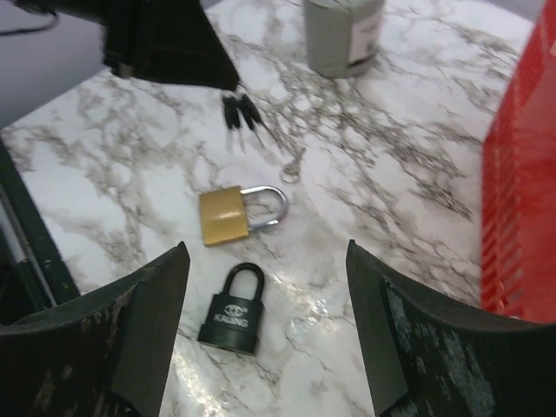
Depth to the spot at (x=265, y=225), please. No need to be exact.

383 mm

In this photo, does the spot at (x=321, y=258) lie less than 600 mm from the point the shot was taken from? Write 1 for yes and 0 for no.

1

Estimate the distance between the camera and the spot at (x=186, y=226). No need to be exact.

401 mm

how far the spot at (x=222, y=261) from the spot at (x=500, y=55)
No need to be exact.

472 mm

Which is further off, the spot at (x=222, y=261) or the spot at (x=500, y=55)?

The spot at (x=500, y=55)

